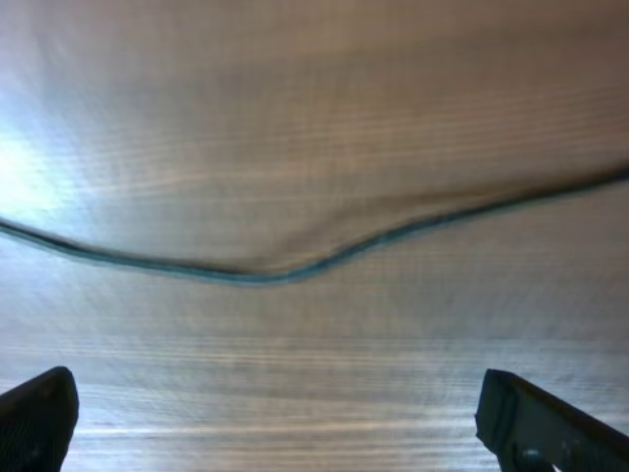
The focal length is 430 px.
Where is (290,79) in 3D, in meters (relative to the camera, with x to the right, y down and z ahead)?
(-0.011, -0.070, 0.190)

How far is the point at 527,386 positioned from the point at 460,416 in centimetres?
13.3

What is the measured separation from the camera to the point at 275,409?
208mm

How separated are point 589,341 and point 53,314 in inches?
10.09

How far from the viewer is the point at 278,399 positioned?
0.679 feet

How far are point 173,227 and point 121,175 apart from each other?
3.6 cm

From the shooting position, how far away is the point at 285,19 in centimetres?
18.8

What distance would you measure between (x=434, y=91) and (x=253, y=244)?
0.106 m

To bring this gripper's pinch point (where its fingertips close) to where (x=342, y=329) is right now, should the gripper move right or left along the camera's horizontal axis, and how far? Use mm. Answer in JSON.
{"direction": "right", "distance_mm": 20}

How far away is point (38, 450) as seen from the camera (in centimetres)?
7.7

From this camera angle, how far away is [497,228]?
19.4 centimetres

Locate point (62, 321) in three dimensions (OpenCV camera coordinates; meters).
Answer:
(-0.129, 0.044, 0.207)

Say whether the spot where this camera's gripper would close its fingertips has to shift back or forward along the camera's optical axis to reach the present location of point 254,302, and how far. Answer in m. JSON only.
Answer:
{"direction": "forward", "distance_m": 0.108}

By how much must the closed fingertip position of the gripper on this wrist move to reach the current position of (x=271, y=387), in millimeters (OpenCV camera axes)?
(-14, 39, 112)

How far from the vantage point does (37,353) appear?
0.687 feet

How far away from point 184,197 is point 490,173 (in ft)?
0.457

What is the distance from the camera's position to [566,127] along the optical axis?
0.619 ft

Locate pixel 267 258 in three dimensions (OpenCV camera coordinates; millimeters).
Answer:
(-22, 11, 200)

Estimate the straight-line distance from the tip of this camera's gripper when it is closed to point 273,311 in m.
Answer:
0.109

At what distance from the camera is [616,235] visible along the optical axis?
0.193m

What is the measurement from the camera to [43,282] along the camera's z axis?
0.673ft
